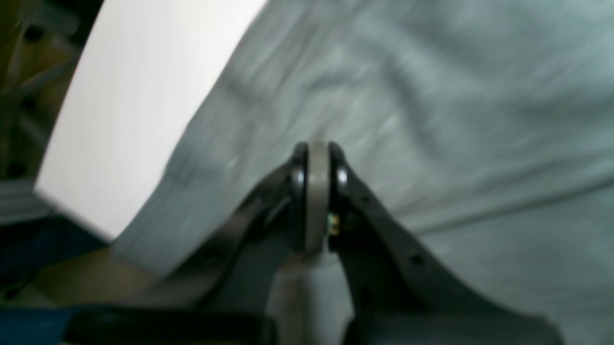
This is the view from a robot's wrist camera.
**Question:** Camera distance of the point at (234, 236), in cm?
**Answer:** about 6.9 centimetres

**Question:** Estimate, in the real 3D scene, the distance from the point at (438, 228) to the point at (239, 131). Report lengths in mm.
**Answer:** about 127 millimetres

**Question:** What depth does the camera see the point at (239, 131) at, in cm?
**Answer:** about 16.3 centimetres

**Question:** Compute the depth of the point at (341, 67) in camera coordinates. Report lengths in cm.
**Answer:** about 15.0 centimetres

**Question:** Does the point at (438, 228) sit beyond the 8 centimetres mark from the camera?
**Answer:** yep

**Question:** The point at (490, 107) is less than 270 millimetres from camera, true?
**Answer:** yep

